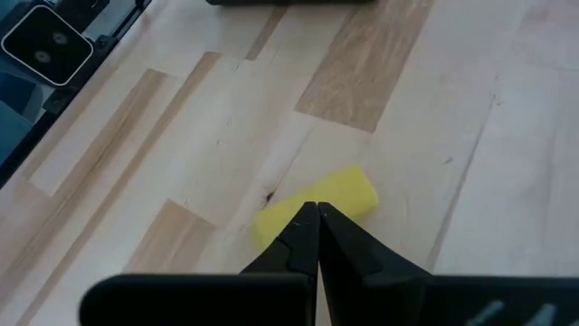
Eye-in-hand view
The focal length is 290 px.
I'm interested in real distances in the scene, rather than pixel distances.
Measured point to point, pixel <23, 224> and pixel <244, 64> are 18.1 centimetres apart.
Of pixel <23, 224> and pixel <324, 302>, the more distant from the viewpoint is pixel <23, 224>.
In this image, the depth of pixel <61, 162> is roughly 20.8 centimetres.
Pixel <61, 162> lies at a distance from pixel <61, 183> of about 1.8 centimetres.
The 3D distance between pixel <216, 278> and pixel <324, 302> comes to 9.6 centimetres.
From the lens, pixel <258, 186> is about 15.1 centimetres away.
